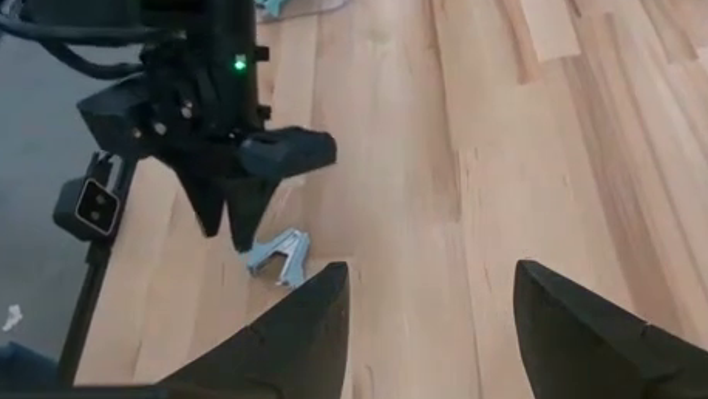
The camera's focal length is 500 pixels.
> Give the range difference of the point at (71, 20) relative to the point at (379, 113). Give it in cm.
-24.2 cm
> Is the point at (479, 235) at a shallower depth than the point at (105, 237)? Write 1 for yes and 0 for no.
1
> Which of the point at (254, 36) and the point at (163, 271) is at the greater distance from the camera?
the point at (163, 271)
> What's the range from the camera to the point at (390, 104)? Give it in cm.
50.2 cm
